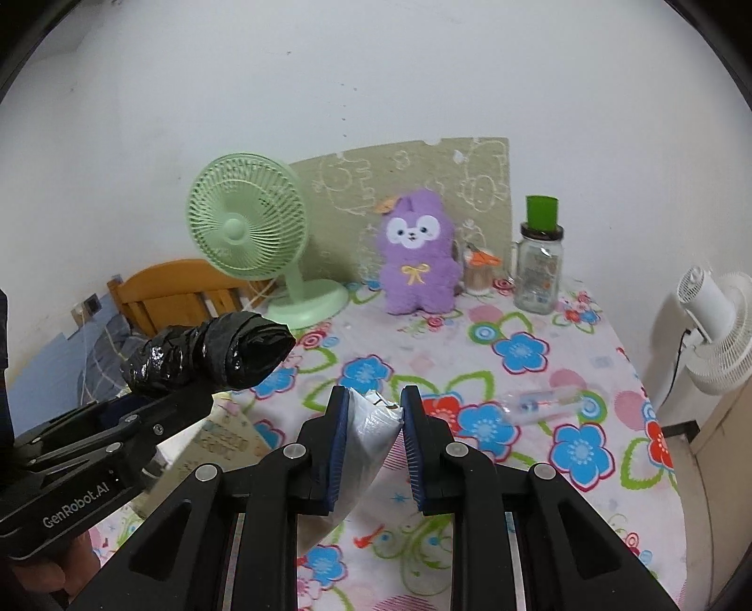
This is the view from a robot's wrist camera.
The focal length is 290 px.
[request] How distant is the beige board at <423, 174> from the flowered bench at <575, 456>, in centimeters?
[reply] 50.4
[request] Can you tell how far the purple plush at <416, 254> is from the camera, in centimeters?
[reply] 45.5
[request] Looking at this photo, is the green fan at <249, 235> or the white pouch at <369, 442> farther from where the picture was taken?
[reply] green fan
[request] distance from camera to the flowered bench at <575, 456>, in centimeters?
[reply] 21.6
